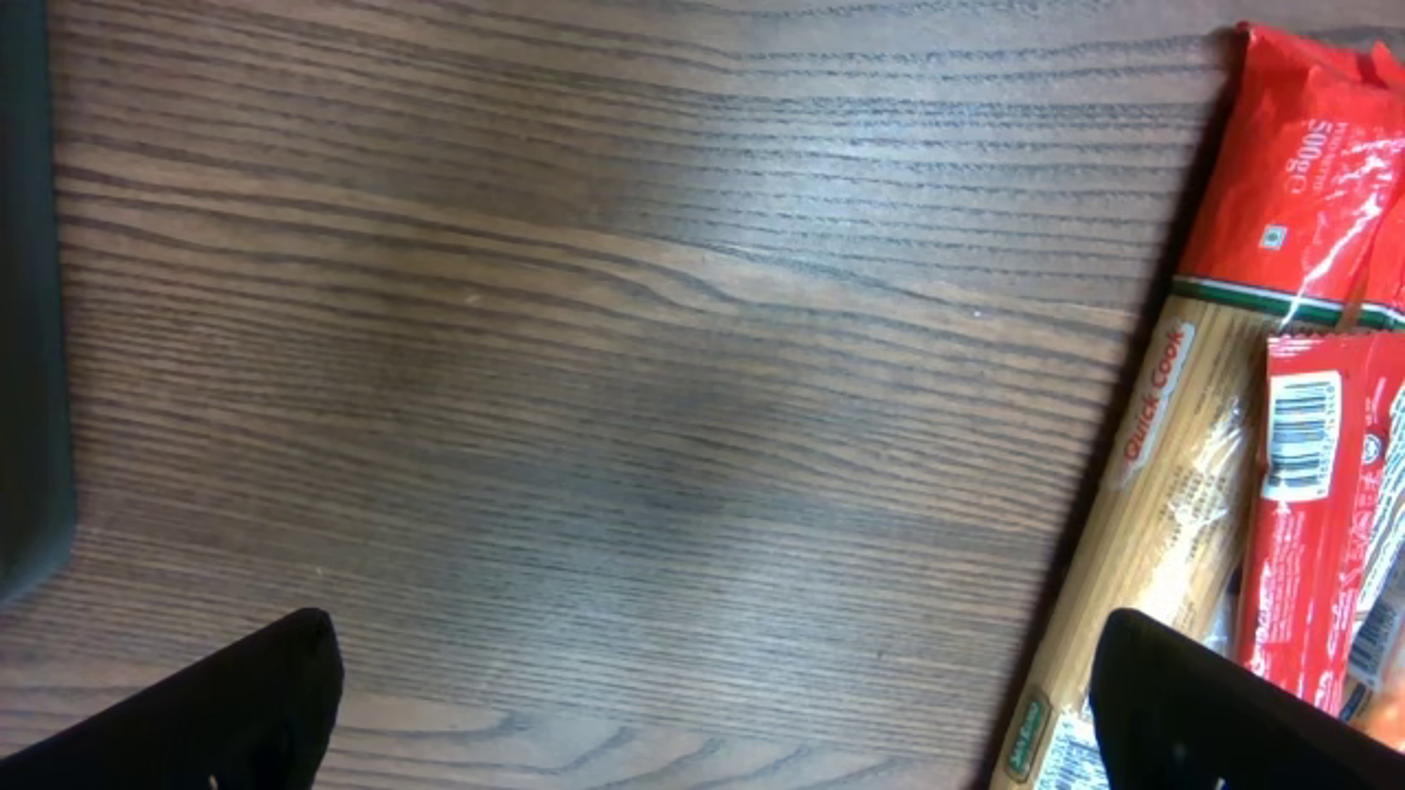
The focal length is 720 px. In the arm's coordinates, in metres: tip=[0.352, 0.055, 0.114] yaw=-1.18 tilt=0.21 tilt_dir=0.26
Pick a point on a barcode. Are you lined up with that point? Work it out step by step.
Barcode: at (1305, 396)
Where the gripper would land: (691, 410)
Gap right in the picture: about 0.151 m
Gap up in the picture: about 0.016 m
Picture right, in the arm's axes = (cos(yaw), sin(yaw)) = (cos(-1.18), sin(-1.18)) = (0.381, -0.925)
Picture up, in the arm's axes = (-sin(yaw), cos(yaw)) = (0.925, 0.381)
Move = gap right * picture right + gap up * picture up = 0.151 * (0.381, -0.925) + 0.016 * (0.925, 0.381) = (0.072, -0.134) m
Target = tip + move = (0.352, 0.055) + (0.072, -0.134) = (0.424, -0.079) m
Distance to move = sqrt(0.072^2 + (-0.134)^2) = 0.152 m
Lined up (within 0.02 m)? 0.152 >= 0.02, so no
